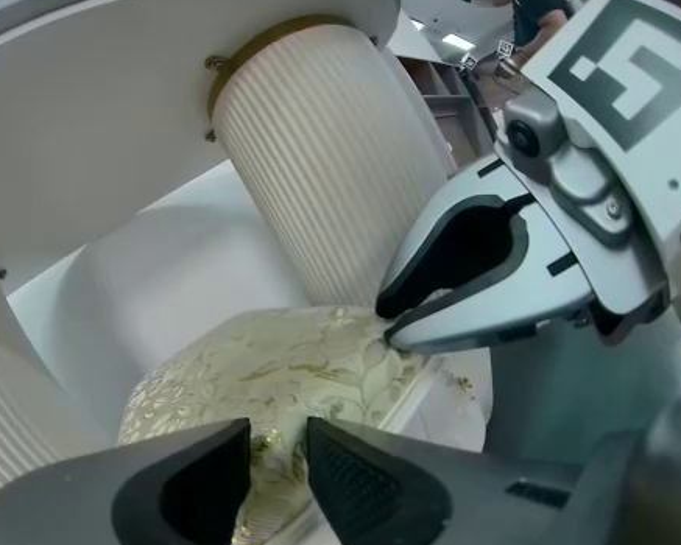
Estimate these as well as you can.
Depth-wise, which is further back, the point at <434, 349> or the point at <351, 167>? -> The point at <351, 167>.
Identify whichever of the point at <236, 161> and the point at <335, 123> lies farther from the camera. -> The point at <236, 161>.
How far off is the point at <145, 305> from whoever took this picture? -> 43.0 cm.
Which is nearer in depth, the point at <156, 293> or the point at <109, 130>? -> The point at <109, 130>.
